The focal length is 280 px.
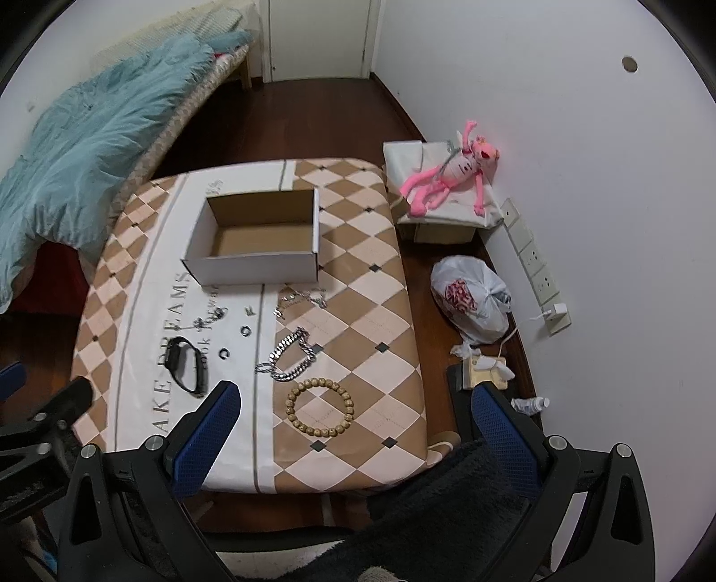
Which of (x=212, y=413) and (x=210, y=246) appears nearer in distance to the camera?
(x=212, y=413)

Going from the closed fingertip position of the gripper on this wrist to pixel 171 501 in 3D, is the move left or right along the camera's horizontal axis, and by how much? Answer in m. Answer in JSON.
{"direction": "left", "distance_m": 0.045}

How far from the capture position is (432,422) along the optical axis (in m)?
0.72

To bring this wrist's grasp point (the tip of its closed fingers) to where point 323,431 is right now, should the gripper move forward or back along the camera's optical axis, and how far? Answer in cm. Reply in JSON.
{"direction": "forward", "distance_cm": 16.0}

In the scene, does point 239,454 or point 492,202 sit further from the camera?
point 492,202

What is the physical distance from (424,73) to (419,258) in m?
1.05

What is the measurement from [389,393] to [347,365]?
0.06 meters

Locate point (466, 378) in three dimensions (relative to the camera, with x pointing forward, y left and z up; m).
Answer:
(0.733, -0.320, -0.214)

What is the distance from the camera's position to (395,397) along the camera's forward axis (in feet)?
1.05

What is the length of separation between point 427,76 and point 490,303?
1183 millimetres

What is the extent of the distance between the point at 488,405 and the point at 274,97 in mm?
2223

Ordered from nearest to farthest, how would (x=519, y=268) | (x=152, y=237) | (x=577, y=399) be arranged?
(x=152, y=237)
(x=577, y=399)
(x=519, y=268)

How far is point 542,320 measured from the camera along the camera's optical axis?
26.23 inches

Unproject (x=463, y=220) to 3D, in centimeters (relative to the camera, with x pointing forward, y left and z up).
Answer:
(81.4, -34.8, 27.0)

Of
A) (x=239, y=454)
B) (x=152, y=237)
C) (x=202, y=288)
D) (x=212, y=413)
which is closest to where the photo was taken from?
(x=212, y=413)

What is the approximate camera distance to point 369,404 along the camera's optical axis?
1.032 ft

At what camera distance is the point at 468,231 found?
2.884ft

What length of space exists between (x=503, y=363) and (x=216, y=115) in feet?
7.08

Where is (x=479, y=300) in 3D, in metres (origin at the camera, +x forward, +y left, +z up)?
(0.703, -0.341, 0.010)

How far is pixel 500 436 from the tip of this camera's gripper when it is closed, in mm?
72

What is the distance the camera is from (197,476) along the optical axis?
0.07 metres

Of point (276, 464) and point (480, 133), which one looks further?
point (480, 133)

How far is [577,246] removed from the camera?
1.652 feet

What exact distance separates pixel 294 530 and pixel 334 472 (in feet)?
0.43

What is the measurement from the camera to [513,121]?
0.60m

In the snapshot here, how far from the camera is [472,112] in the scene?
782 mm

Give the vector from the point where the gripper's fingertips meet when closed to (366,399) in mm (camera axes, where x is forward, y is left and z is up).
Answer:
(187, -12, -77)
